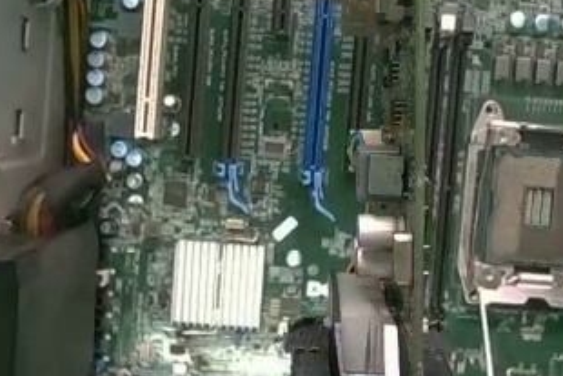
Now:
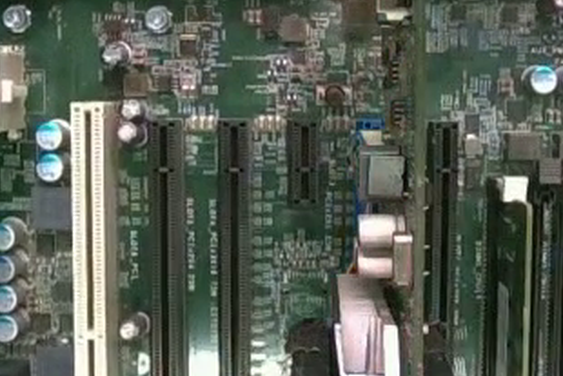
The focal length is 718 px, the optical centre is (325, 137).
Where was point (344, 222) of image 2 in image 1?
[305, 51]
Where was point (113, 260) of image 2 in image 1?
[163, 61]
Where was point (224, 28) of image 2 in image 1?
out of view
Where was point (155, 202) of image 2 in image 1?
[191, 26]
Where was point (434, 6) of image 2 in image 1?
out of view
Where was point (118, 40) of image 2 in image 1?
out of view
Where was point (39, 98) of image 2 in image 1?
out of view
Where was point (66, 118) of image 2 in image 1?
out of view
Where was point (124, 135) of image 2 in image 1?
out of view
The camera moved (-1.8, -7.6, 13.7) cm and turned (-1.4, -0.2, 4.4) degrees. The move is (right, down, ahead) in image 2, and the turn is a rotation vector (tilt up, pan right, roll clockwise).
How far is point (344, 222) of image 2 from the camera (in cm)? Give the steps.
Same point in image 1: (305, 51)
Lens distortion: small
Corrected for the turn = (305, 51) rotated by (1.4, 0.2, -4.4) degrees = (300, 35)
Shift in y = 35 - 222 = -187 px
Pixels from centre = 35 - 137 = -102 px
Depth = (focal length * move down - pixels from centre * move ahead) / shift = (718 * (-7.6) - (-102) * 13.7) / (-187) = (-5456.8 - (-1397.4)) / (-187) = -4059.4 / (-187) = 21.7 cm
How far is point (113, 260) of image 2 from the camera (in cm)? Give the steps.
Same point in image 1: (163, 61)
Lens distortion: small
Corrected for the turn = (163, 61) rotated by (1.4, 0.2, -4.4) degrees = (159, 56)
Shift in y = 56 - 260 = -204 px
Pixels from centre = 56 - 137 = -81 px
Depth = (focal length * move down - pixels from centre * move ahead) / shift = (718 * (-7.6) - (-81) * 13.7) / (-204) = (-5456.8 - (-1109.7)) / (-204) = -4347.1 / (-204) = 21.3 cm
